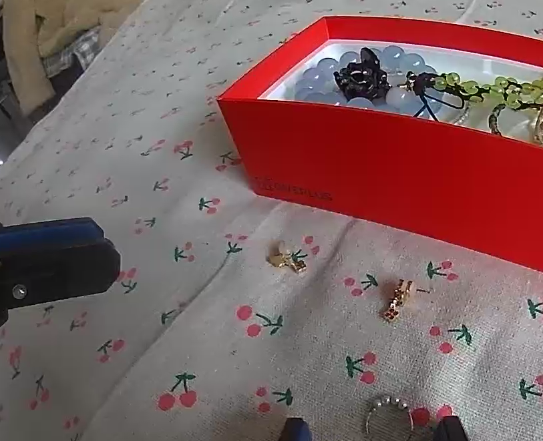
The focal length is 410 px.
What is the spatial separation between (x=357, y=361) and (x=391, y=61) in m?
0.135

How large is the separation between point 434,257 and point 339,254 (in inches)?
1.50

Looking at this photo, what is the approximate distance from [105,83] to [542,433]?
0.516 m

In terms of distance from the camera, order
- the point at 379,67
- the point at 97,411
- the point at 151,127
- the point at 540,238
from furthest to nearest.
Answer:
1. the point at 151,127
2. the point at 379,67
3. the point at 97,411
4. the point at 540,238

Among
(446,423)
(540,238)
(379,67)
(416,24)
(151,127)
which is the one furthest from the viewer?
(151,127)

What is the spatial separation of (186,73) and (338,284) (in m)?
0.277

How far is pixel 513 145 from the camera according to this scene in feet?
0.346

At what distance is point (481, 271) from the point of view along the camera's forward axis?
136 millimetres

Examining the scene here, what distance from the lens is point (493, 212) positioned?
0.127 meters

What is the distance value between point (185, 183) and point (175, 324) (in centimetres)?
8.6

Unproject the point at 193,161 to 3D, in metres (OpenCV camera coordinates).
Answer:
(-0.045, -0.035, 0.233)

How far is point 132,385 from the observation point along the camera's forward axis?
5.74 inches

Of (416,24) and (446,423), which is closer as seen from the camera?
(446,423)

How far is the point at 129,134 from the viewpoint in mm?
295

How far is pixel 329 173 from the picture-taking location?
0.541 feet

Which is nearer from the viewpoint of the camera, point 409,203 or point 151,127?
point 409,203

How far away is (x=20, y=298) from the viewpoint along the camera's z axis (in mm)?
112

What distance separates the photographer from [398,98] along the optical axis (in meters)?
0.158

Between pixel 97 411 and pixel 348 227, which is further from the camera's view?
pixel 348 227

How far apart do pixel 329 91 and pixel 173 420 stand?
149mm

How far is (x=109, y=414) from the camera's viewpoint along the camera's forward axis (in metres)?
0.138

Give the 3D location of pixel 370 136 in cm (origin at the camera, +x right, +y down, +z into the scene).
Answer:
(3.3, -3.0, 13.9)

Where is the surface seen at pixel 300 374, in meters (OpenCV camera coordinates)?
(0.009, 0.052, 0.133)
